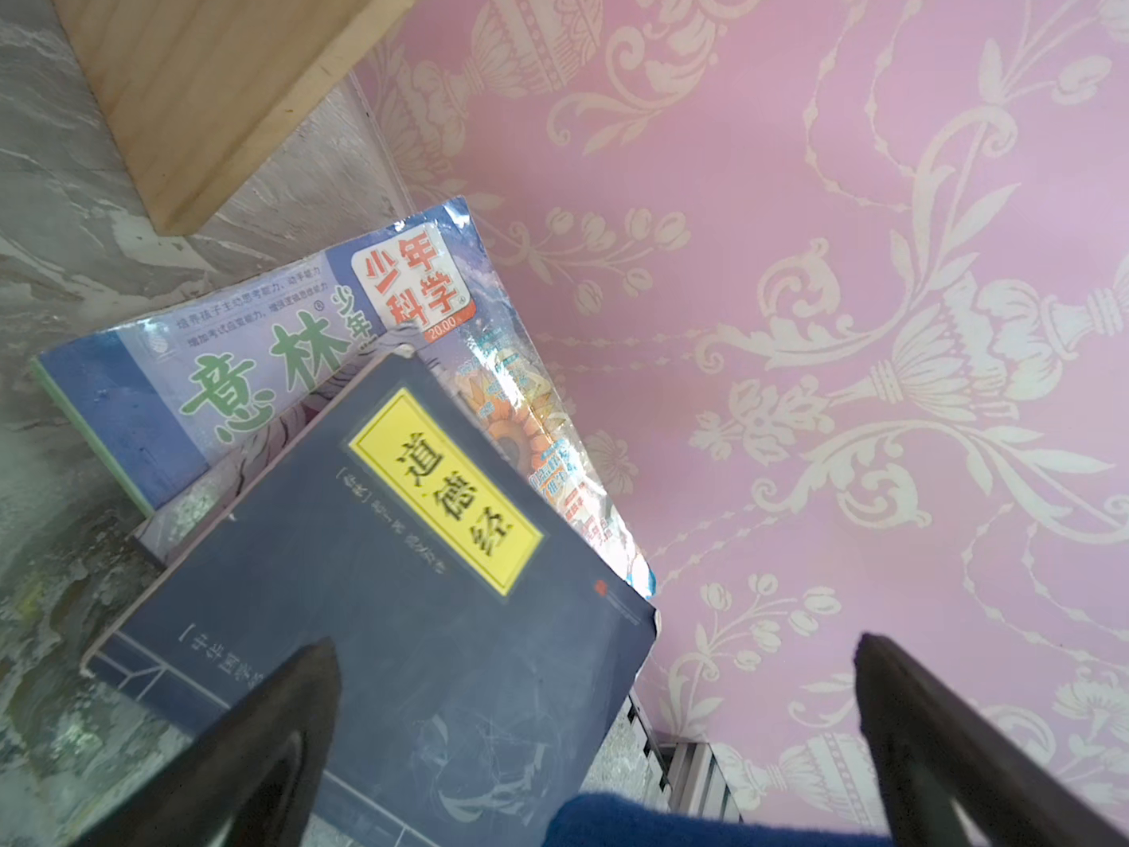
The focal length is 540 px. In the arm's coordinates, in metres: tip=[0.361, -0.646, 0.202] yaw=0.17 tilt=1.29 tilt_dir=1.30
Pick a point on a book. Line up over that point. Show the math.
Book: at (388, 544)
Going straight down, the gripper lands at: (215, 697)
Error right in the picture ≈ 0.041 m
Error up in the picture ≈ 0.051 m
Picture right, in the arm's axes = (cos(yaw), sin(yaw)) = (cos(0.17), sin(0.17)) = (0.986, 0.169)
Picture up, in the arm's axes = (-sin(yaw), cos(yaw)) = (-0.169, 0.986)
Move = error right × picture right + error up × picture up = 0.041 × (0.986, 0.169) + 0.051 × (-0.169, 0.986) = (0.032, 0.057) m
Target = tip + move = (0.361, -0.646) + (0.032, 0.057) = (0.393, -0.589) m
Length of the move = √(0.032² + 0.057²) = 0.065 m
Lined up to begin with (within 0.02 m)? 0.065 ≥ 0.02, so no
